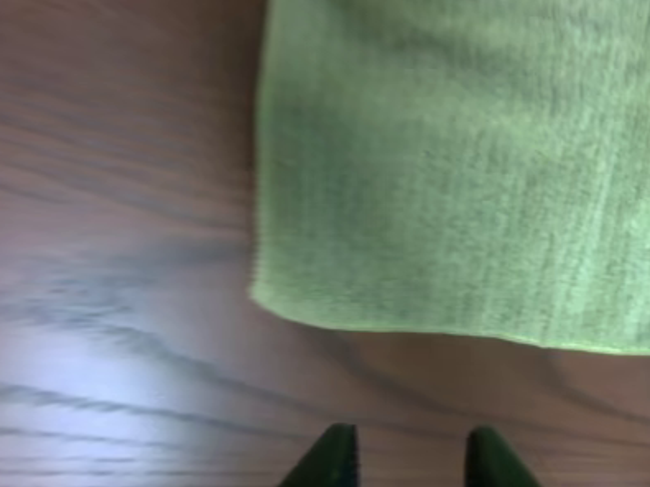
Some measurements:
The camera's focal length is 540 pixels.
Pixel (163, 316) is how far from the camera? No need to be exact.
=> About 22 cm
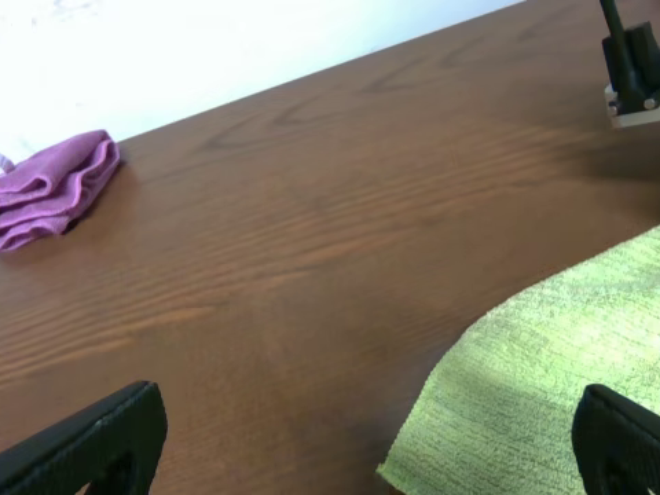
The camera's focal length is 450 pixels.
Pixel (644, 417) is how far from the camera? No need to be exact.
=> About 7 cm
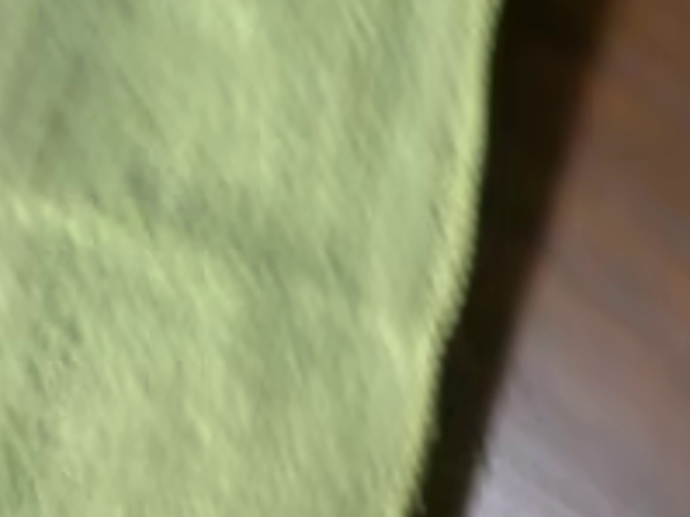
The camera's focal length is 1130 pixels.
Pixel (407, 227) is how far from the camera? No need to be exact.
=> About 20 cm
